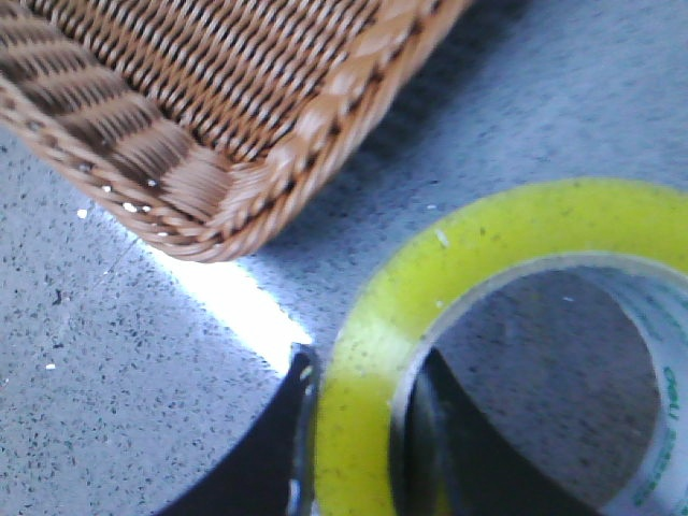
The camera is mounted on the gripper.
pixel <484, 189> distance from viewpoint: 24 cm
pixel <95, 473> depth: 24 cm
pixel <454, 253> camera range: 11 cm
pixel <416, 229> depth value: 24 cm
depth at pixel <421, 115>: 25 cm
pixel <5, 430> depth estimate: 25 cm
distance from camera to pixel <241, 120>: 24 cm
